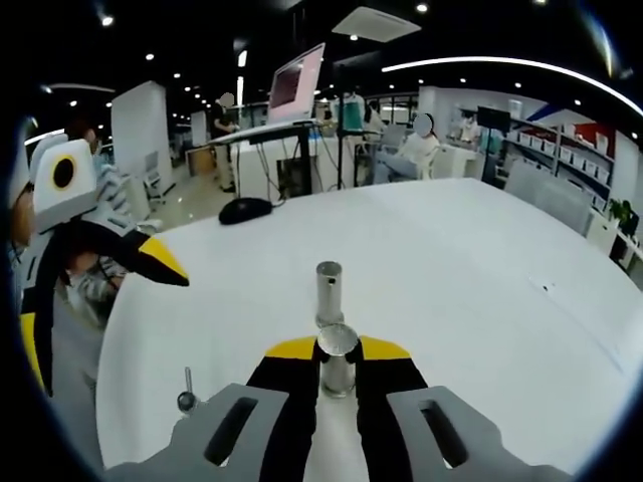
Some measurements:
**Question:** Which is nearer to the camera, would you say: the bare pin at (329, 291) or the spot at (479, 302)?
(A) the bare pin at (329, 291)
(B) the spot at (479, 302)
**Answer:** A

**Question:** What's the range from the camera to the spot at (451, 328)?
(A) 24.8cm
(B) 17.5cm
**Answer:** B

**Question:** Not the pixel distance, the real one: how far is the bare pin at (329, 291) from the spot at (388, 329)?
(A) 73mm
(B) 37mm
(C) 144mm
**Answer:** A

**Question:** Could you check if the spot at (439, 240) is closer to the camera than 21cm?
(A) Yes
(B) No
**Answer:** B

